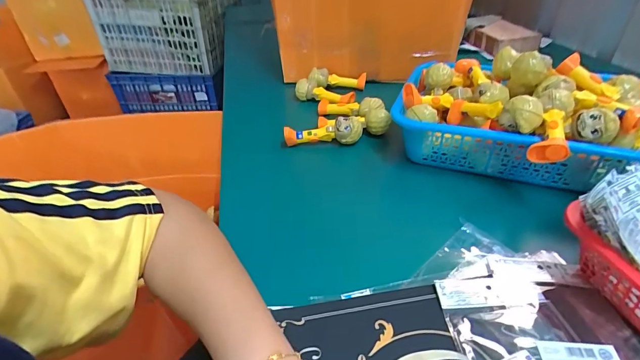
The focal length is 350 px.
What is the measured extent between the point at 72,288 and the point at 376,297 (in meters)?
0.255

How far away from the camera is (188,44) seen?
1.802 m

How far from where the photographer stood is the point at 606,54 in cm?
83.6

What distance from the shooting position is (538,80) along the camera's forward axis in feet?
1.555

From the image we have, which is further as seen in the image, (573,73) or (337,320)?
(573,73)

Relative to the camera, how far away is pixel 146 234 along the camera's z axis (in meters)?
0.299

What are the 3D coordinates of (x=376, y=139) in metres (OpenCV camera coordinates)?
(0.096, -0.068, 0.592)

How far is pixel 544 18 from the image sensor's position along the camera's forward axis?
104.8cm

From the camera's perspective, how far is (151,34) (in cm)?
176.0

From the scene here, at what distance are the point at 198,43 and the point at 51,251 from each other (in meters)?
1.760

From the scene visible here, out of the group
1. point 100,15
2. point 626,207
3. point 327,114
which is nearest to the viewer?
point 626,207

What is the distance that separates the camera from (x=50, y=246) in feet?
0.759

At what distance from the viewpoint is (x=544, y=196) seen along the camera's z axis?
0.460 metres

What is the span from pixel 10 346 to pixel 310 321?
0.216m

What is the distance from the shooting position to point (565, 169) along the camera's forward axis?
1.433ft

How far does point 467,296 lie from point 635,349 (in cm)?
13.8

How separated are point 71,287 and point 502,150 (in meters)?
0.477

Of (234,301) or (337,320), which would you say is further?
(337,320)

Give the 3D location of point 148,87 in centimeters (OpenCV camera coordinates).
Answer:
(-104.6, -56.4, 213.6)

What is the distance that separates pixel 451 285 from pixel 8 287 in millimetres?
346

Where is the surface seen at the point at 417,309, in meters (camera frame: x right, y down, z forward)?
(0.093, 0.123, 0.331)

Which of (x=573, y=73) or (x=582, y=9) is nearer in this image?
(x=573, y=73)

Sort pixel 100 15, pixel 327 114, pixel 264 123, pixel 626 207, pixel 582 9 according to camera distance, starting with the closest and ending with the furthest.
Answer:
pixel 626 207 → pixel 327 114 → pixel 582 9 → pixel 264 123 → pixel 100 15
